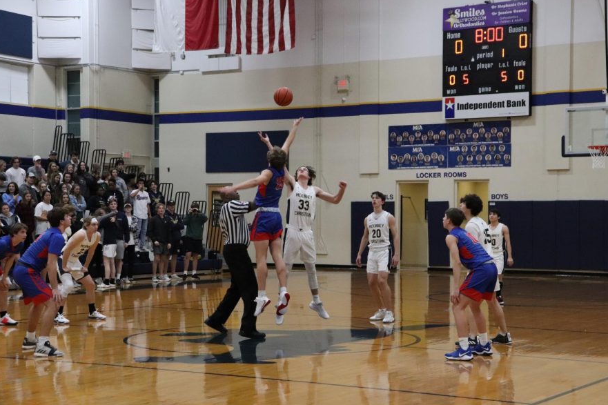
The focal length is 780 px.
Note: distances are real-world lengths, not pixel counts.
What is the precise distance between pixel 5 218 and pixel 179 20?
404 inches

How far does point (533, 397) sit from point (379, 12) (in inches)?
780

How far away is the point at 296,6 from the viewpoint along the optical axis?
26.2m

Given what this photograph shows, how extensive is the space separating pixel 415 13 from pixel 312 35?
142 inches

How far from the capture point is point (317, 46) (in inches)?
1017

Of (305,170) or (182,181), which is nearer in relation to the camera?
(305,170)

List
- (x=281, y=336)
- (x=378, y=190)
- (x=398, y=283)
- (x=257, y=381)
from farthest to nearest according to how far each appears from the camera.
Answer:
(x=378, y=190) > (x=398, y=283) > (x=281, y=336) > (x=257, y=381)

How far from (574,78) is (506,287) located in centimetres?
717

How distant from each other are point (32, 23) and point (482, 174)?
49.5 feet

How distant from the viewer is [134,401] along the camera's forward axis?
6.40 m

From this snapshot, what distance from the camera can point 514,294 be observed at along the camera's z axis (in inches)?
666

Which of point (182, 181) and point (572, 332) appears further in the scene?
point (182, 181)

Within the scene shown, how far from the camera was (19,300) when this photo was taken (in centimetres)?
1497

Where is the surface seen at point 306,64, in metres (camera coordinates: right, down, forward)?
(0.09, -4.61, 25.96)

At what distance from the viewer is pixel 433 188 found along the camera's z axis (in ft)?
79.2

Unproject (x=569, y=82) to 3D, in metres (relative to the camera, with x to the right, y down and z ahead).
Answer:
(7.55, -3.42, 22.17)

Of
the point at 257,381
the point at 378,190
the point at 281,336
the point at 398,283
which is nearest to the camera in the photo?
the point at 257,381

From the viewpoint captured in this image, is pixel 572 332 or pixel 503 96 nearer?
pixel 572 332

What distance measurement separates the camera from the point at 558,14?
877 inches

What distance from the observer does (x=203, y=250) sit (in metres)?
22.8

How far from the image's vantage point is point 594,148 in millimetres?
18133

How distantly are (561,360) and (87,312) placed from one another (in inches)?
310

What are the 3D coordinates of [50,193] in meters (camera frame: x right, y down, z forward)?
(-5.79, -0.20, 17.73)
